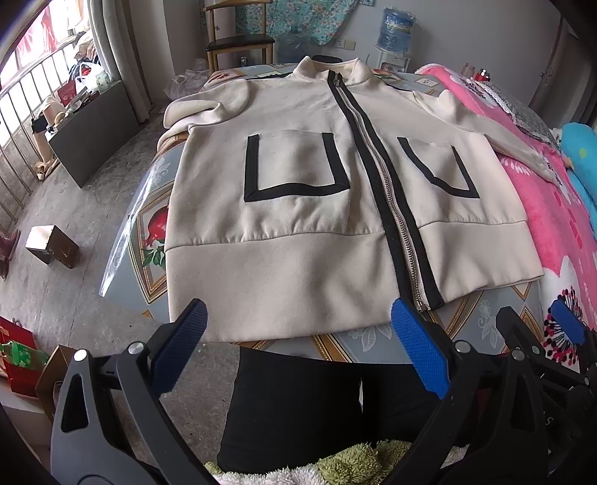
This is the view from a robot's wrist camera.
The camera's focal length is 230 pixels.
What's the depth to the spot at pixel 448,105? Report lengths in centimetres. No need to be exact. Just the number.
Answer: 37
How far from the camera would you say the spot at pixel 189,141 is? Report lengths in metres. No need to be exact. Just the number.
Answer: 0.28
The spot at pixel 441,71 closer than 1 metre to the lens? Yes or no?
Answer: yes
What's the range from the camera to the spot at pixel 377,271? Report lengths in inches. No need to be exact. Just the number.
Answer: 8
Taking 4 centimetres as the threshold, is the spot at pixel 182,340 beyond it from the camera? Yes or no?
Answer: yes
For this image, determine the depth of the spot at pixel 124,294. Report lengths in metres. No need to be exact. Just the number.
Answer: 0.19
